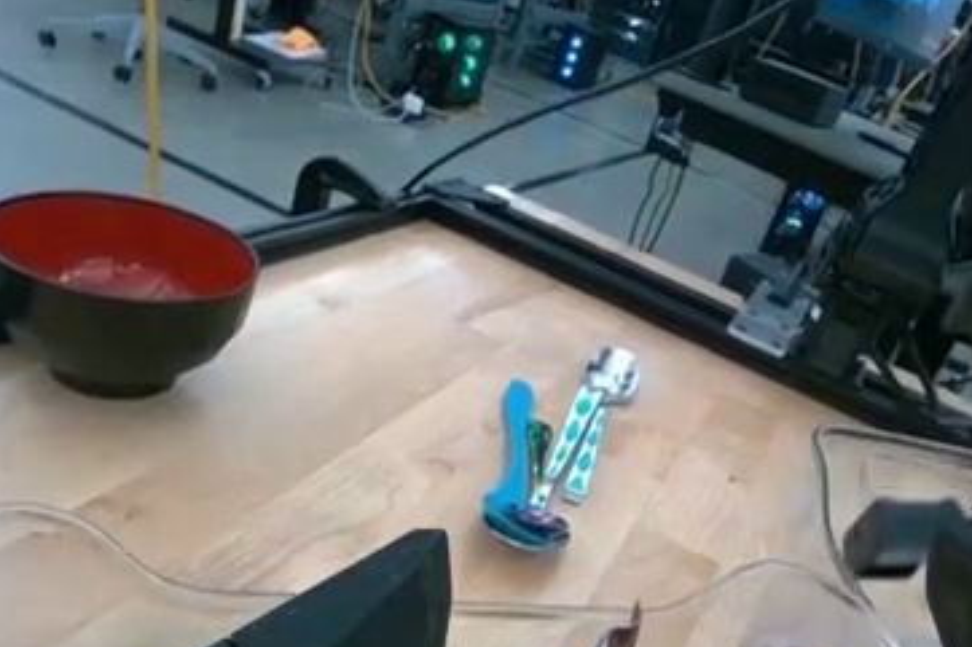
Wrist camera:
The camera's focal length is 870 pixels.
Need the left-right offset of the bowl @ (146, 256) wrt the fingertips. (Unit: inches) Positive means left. +9.4
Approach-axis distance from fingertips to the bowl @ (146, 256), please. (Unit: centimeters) 33.1
